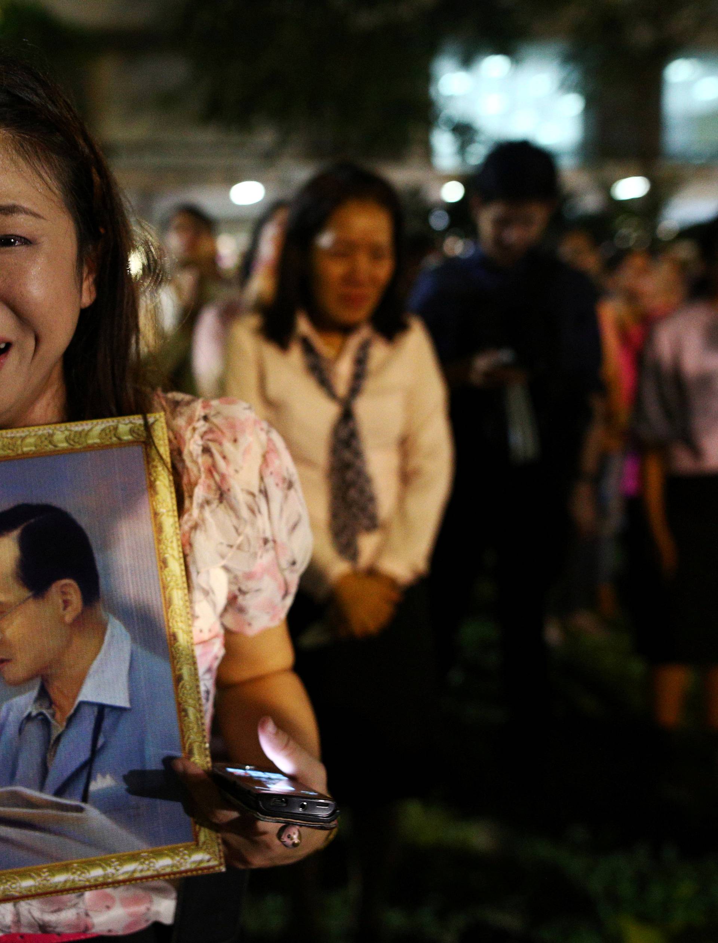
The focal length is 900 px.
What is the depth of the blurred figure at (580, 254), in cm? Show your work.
Edges: (558, 244), (602, 276)
True span ≈ 32.4 cm
Apparent span = √((602 − 558)² + (276 − 244)²) = 54 px
Distance = focal length × true span / apparent span = 900 × 32.4 / 54 = 540.0 cm
